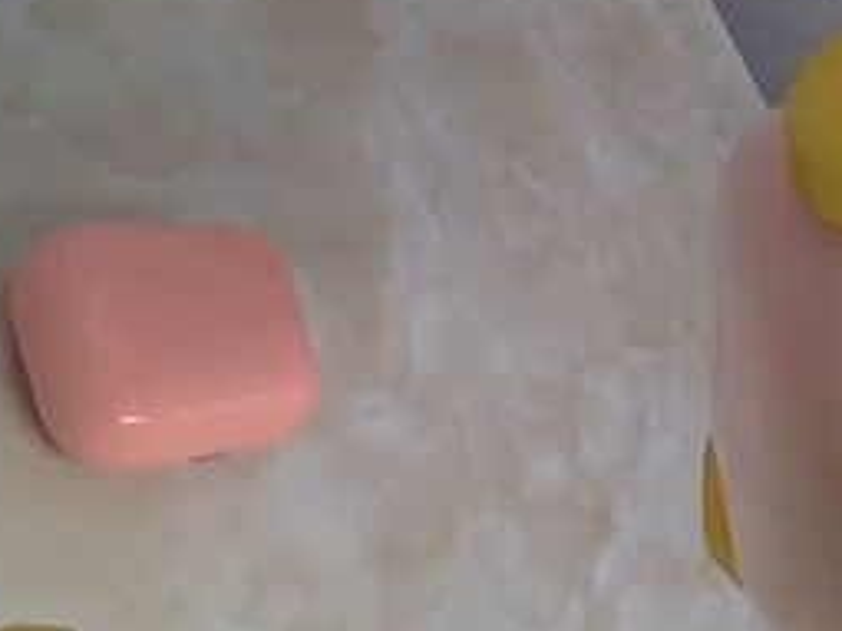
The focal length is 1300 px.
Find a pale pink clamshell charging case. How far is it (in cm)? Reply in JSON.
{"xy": [160, 332], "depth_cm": 22.5}
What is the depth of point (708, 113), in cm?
53.3
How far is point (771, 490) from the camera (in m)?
0.10
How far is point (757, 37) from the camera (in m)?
0.67
